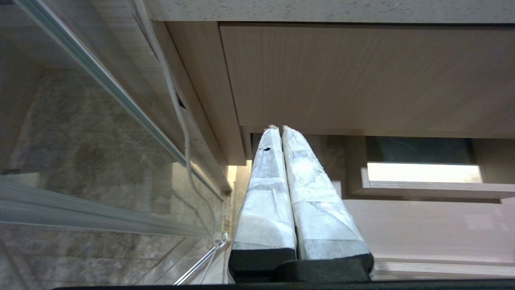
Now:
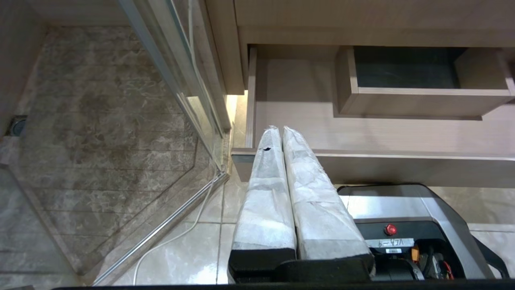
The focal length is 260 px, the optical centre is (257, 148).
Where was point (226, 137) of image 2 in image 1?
[227, 200]
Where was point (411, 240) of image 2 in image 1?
out of view
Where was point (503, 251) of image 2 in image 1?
out of view
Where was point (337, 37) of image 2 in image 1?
[350, 133]
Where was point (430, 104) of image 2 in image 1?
[447, 193]
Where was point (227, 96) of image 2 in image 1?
[227, 166]
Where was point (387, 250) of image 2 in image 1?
out of view
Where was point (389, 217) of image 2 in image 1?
out of view
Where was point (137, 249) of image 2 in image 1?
out of view
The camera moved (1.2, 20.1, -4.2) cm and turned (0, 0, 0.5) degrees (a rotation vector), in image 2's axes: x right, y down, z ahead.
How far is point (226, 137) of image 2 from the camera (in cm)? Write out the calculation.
Same point in image 1: (227, 200)
Lens distortion: small
With the camera's turn undone = (227, 200) rotated by (0, 0, -0.5) degrees = (227, 200)
Shift in y = 200 - 137 = 63 px
Pixels from centre = 200 - 148 = 52 px
Depth = (focal length × move down - pixels from centre × move ahead) / shift = (260 × 20.1 - 52 × (-4.2)) / 63 = (5226 - (-218.4)) / 63 = 5444.4 / 63 = 86.4 cm
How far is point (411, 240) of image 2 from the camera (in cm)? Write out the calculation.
Same point in image 1: out of view, so can't triangulate
Depth by eye ≈ 60.5 cm
